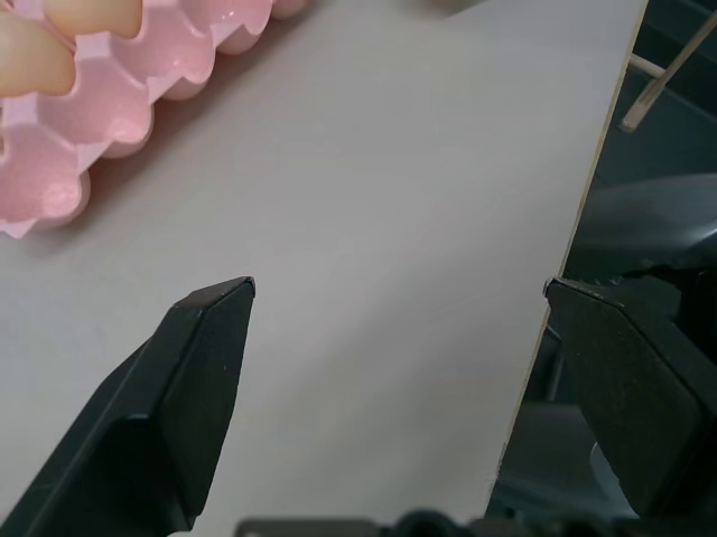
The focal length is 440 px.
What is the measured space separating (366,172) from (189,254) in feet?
0.314

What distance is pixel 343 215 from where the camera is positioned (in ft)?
0.710

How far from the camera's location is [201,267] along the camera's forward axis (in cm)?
20.2

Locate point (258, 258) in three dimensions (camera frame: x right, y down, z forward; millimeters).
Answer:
(-47, -6, 205)

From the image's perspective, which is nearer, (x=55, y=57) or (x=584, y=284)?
(x=584, y=284)

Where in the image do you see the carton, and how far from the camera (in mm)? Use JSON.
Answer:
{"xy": [68, 133], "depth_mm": 204}

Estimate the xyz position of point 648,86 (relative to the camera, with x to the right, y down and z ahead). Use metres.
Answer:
(0.717, -0.459, 1.081)

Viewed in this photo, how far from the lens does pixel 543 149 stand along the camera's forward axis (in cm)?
23.8

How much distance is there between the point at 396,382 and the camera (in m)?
0.183

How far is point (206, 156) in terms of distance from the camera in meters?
0.227

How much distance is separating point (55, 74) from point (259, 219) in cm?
11.7

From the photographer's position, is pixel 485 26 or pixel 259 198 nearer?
pixel 259 198

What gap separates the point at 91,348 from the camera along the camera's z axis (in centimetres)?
18.5

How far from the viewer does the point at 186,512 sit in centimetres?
6.7

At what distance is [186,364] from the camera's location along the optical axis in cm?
6.5

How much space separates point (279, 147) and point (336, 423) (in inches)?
5.57

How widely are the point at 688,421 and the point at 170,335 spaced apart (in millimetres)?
77

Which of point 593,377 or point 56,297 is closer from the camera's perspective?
point 593,377
